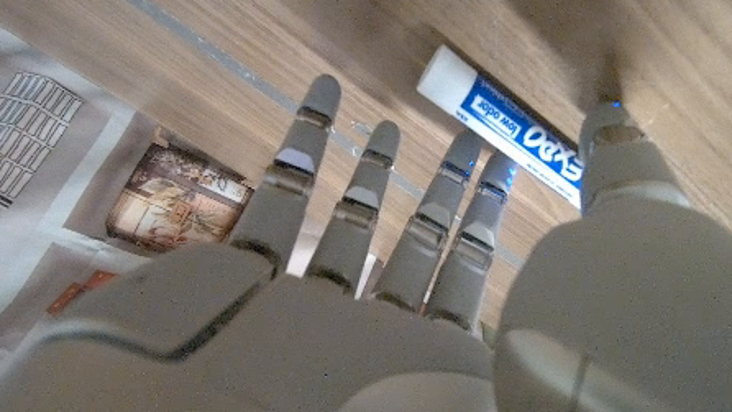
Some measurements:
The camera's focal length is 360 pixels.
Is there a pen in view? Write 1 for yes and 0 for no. 1
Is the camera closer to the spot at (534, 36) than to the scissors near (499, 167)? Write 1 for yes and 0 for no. I can't find the scissors in this picture.
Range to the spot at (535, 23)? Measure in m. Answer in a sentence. That's 0.114 metres.
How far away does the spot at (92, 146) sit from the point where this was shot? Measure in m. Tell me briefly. Looks like 0.463 metres.
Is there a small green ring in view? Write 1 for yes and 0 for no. 0
